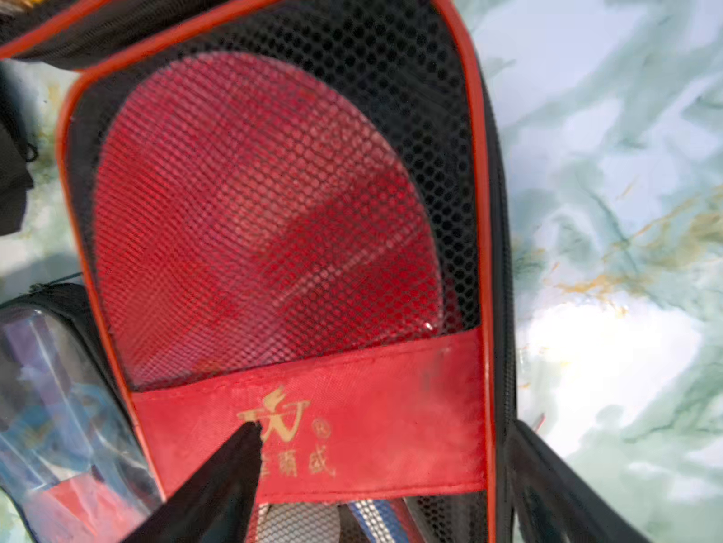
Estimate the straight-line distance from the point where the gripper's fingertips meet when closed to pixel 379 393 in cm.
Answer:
1.3

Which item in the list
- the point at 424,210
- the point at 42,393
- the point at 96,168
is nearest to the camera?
the point at 424,210

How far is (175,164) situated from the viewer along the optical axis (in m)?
0.103

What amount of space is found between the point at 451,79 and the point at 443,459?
0.107m

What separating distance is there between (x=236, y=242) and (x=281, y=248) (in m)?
0.017

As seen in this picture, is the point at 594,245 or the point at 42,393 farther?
the point at 42,393

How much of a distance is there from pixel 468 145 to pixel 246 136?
0.066 metres

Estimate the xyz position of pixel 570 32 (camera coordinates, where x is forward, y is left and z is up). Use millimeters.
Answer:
(89, -63, 68)

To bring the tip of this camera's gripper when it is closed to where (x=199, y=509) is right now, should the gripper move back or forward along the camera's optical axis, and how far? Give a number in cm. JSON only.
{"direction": "back", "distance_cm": 3.1}

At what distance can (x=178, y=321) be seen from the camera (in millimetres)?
119

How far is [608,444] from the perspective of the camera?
11.8 centimetres

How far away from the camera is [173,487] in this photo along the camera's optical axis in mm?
135

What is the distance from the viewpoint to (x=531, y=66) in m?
0.093

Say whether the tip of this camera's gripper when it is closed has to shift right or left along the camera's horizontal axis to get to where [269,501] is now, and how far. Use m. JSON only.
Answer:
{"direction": "left", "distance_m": 0.040}

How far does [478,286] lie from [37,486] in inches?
11.56

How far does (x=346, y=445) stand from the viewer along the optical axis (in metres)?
0.107

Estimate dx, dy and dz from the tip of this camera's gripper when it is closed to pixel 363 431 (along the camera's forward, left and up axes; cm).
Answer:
(0.9, 0.3, -0.1)

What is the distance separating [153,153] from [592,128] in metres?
0.144

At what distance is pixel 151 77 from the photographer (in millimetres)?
99

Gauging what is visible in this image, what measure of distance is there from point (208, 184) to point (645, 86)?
138mm

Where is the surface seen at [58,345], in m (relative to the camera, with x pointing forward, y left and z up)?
(0.158, 0.152, -0.035)

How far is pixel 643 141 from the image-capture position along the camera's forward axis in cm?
9.0

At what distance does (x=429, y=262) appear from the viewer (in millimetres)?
89

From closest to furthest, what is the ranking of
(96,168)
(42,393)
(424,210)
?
(424,210) → (96,168) → (42,393)

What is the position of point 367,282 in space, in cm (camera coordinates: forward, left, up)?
(9.5, -0.2, -0.3)

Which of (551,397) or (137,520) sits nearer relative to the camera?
(551,397)

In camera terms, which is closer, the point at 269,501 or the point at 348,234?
the point at 348,234
